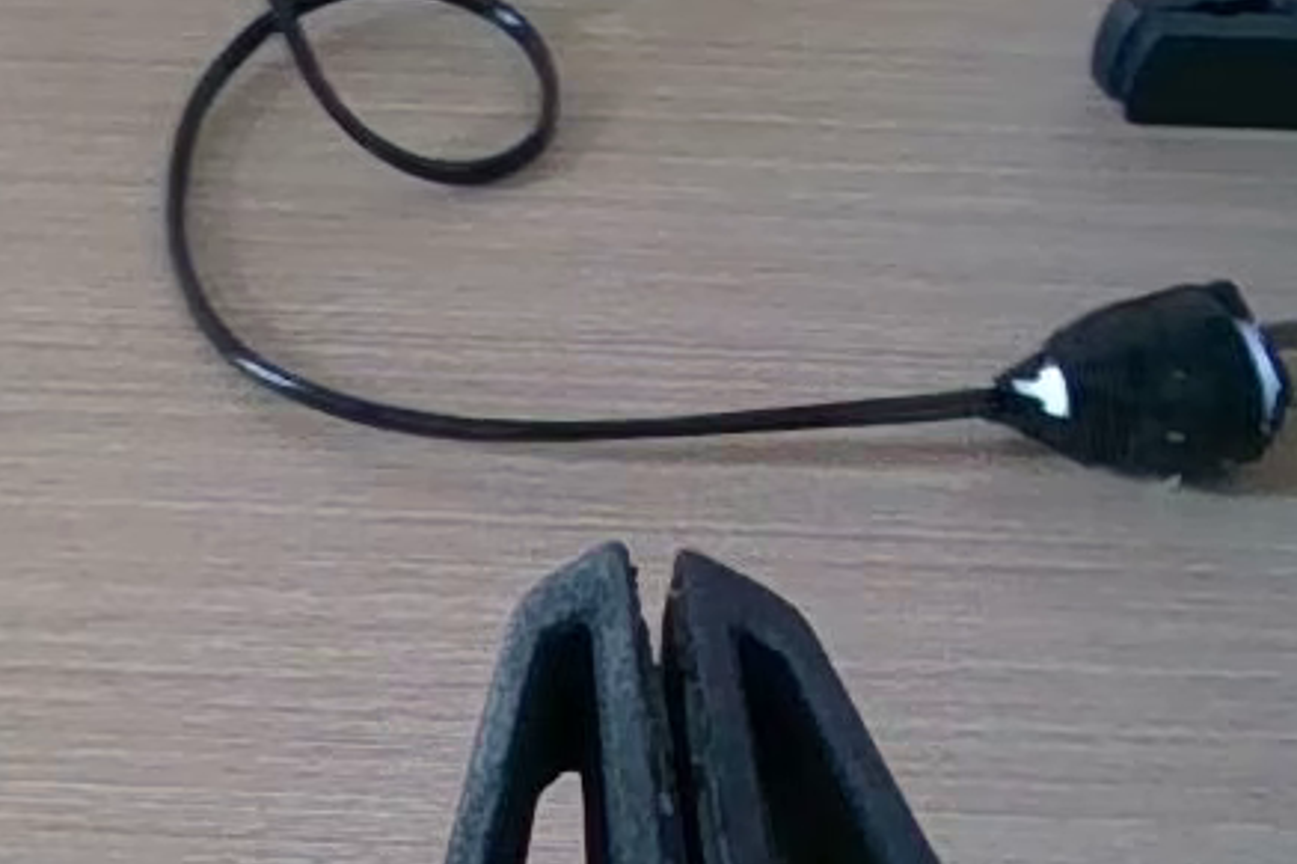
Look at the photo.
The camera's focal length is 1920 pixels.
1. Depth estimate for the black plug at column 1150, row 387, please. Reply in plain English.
From the viewpoint of this photo, the black plug at column 1150, row 387 is 33.9 cm away.
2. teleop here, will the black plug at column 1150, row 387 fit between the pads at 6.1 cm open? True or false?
True.
